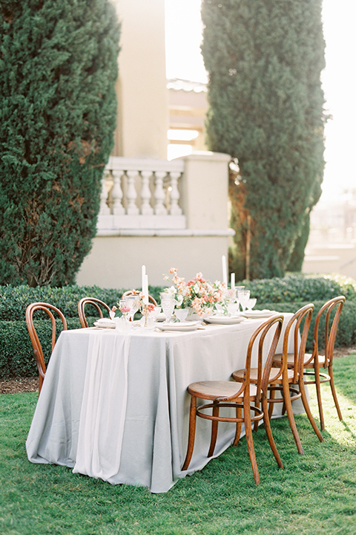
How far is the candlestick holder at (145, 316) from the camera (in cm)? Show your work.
Edge pixels: (145, 303), (145, 327)
True size ≈ 16.6 cm
Size in pixels = 327 - 303 = 24 px
Focal length ≈ 560 px
Distance from the camera = focal length · true size / size in pixels = 560 · 16.6 / 24 = 387.3 cm
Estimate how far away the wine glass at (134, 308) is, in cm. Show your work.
Edge pixels: (131, 294), (132, 321)
True size ≈ 17.9 cm
Size in pixels = √((132 - 131)² + (321 - 294)²) = 27 px
Distance from the camera = focal length · true size / size in pixels = 560 · 17.9 / 27 = 371.3 cm
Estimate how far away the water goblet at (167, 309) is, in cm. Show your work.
Edge pixels: (164, 292), (167, 323)
True size ≈ 22.3 cm
Size in pixels = √((167 - 164)² + (323 - 292)²) = 31 px
Distance from the camera = focal length · true size / size in pixels = 560 · 22.3 / 31 = 402.8 cm
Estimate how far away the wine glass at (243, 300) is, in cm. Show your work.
Edge pixels: (243, 289), (243, 311)
True size ≈ 18.5 cm
Size in pixels = 311 - 289 = 22 px
Distance from the camera = focal length · true size / size in pixels = 560 · 18.5 / 22 = 470.9 cm
